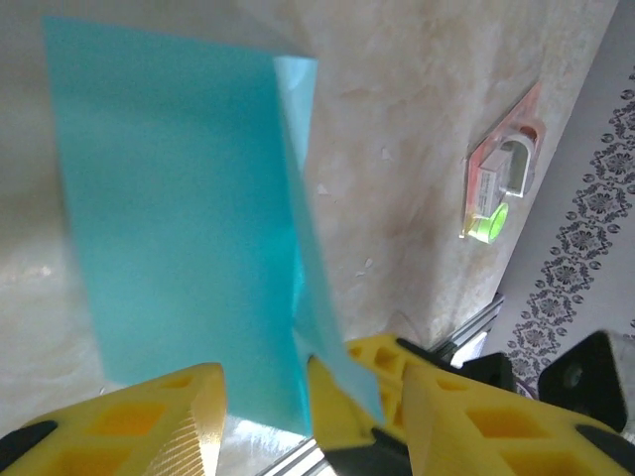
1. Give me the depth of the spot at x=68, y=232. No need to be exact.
Somewhere near 11 centimeters.
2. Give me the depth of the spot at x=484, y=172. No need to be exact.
Somewhere near 32 centimeters.
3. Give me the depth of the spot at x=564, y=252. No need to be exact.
Somewhere near 60 centimeters.
